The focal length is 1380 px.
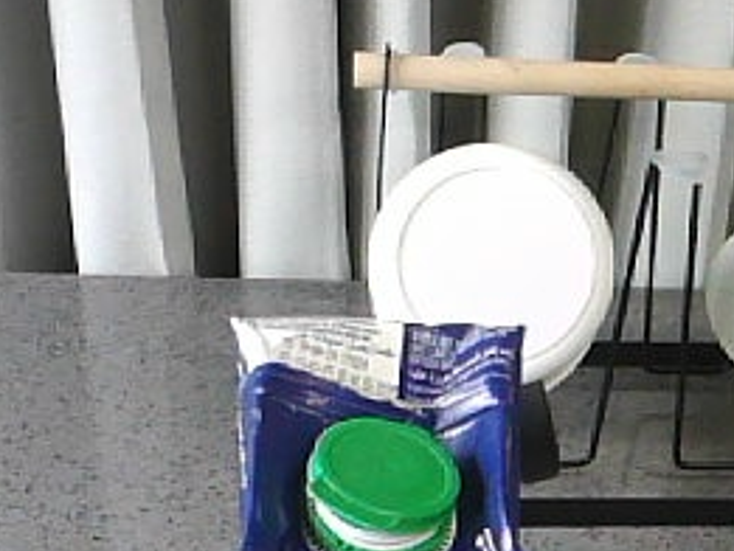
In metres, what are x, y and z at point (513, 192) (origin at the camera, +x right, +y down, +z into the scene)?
(0.050, -0.029, 0.474)

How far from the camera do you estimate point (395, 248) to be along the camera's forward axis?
0.475 meters

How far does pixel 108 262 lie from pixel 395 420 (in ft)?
1.525

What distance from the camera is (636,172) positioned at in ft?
2.337

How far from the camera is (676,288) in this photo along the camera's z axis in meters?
0.690

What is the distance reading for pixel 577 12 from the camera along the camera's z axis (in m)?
0.671

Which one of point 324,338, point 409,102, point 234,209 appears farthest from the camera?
point 234,209

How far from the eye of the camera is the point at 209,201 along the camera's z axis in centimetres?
73.9

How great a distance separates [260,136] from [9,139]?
0.128 metres

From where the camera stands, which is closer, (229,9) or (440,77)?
(440,77)

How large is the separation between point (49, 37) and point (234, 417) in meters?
0.224

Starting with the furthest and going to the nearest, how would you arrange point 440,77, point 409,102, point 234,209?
1. point 234,209
2. point 409,102
3. point 440,77

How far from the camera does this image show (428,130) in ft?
2.242

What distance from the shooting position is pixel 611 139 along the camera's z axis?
708mm

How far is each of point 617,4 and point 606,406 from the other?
206 millimetres

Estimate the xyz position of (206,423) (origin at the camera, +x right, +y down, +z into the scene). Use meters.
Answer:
(-0.070, 0.065, 0.621)

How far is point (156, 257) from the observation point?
2.400 feet

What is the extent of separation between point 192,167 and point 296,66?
8.8 centimetres

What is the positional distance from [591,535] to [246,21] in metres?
0.294

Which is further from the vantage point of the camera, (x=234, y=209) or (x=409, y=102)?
(x=234, y=209)

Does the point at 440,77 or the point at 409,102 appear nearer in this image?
the point at 440,77

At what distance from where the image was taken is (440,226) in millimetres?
476

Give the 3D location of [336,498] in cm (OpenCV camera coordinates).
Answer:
(-0.6, 4.3, 26.7)
